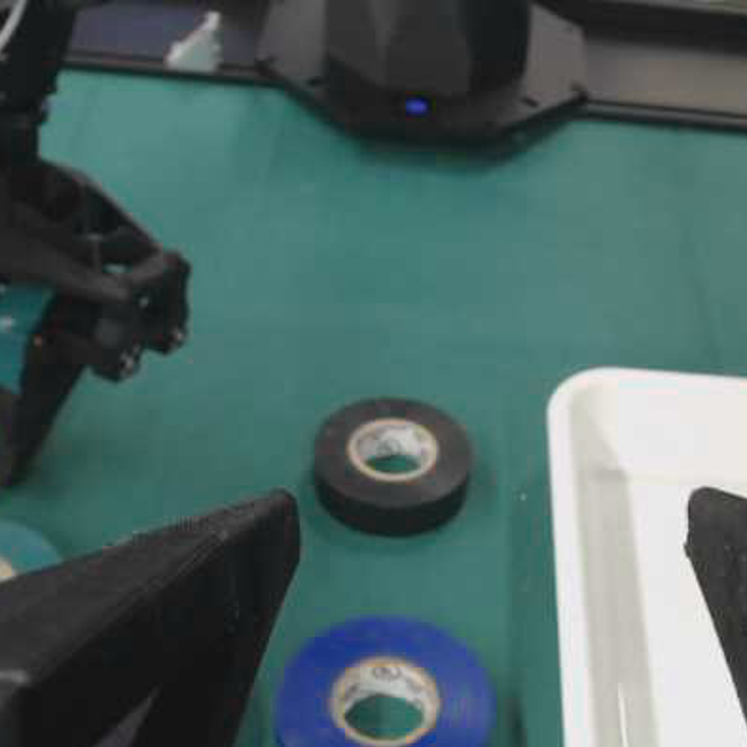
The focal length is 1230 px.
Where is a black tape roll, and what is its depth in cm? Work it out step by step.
Pixel: (378, 501)
Endpoints: (315, 467), (471, 467)
Apparent size = 471 - 315 = 156 px
Actual size ≈ 6.3 cm
Distance from the camera = focal length × actual size / apparent size = 1230 × 6.3 / 156 = 49.7 cm
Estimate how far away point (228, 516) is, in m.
0.136
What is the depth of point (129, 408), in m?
0.528
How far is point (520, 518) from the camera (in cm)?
51.2
